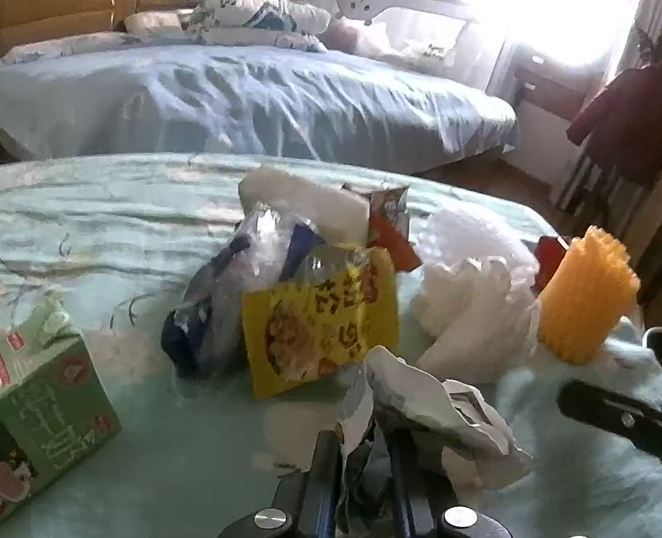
How far away from the viewer does the blue-silver bag at x=222, y=299 sit?
=> 16.9 cm
Checking: how far is the pale green floral bedspread at x=98, y=234 from my camera right now?
=> 24.9 cm
What's the range from the camera to the yellow snack bag at x=319, y=323?
=> 15.8 cm
Which has the lower depth value, the spot at pixel x=217, y=32 or the spot at pixel x=180, y=373?
=> The spot at pixel x=180, y=373
Camera distance of the crumpled white wrapper at x=441, y=415?
=> 9.3 cm
What's the depth to the spot at pixel x=573, y=293?
=> 21.1 cm
What's the distance to the spot at pixel x=401, y=133 from the camera position?
=> 81.3 cm
Which is the closer of the two, the spot at pixel x=113, y=165 or the spot at pixel x=507, y=131?
=> The spot at pixel x=113, y=165
